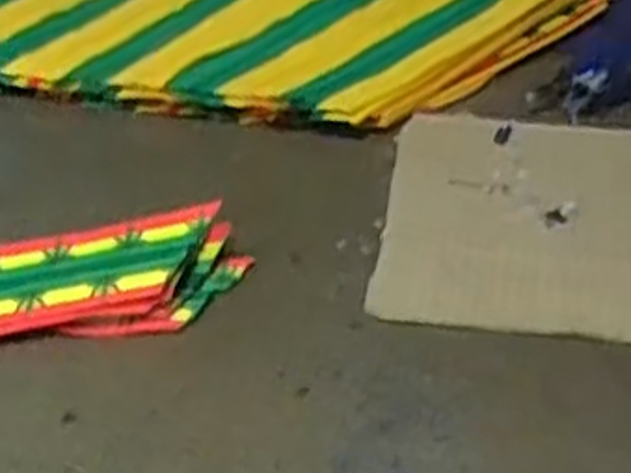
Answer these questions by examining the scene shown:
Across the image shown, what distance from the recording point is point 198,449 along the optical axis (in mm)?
432

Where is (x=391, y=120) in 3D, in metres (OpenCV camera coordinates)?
(0.041, -0.062, 0.600)

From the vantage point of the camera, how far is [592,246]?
0.516 m

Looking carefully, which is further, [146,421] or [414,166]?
[414,166]

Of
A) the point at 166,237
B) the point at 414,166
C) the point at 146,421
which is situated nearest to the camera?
the point at 146,421

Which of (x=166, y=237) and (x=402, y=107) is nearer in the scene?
(x=166, y=237)

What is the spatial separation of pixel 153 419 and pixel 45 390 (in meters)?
0.049

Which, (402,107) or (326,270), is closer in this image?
(326,270)

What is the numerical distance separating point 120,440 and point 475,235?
196mm

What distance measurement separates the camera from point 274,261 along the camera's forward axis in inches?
20.75

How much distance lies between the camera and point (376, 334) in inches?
18.99

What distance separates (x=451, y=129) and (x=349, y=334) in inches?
6.64

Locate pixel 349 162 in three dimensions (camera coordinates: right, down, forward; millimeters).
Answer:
(18, -38, 582)

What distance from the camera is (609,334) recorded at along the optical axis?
1.547 ft

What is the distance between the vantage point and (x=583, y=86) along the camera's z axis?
0.582 m

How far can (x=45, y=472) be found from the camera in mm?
426

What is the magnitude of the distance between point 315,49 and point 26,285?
0.700ft

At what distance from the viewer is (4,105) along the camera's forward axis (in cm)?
65.4

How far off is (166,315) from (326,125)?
6.03 inches

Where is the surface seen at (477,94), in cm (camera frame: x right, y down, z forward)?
(9.0, -7.9, 62.1)

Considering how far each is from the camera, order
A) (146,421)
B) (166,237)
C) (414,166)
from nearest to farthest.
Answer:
(146,421), (166,237), (414,166)

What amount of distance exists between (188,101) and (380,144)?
10.8 cm

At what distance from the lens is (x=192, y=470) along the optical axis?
42.4 centimetres
